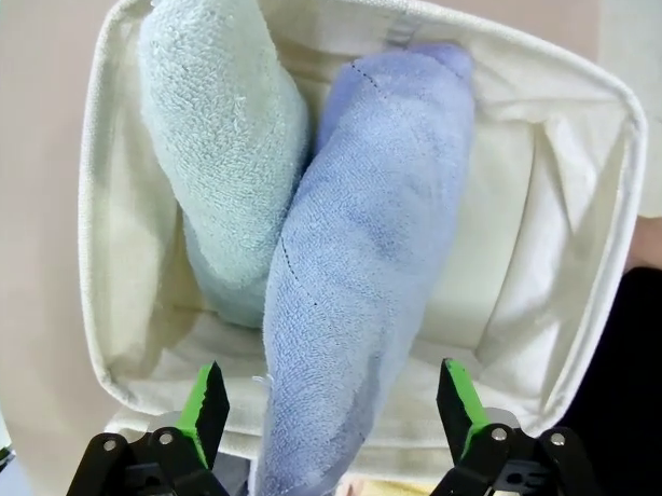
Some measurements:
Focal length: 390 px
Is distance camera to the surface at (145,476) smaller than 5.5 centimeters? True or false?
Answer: false
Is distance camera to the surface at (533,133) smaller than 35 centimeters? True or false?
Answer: true
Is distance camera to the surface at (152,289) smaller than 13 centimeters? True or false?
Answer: false
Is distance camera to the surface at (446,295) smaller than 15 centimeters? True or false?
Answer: false
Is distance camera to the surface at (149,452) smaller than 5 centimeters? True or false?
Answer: false
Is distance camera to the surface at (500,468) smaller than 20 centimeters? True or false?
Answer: true
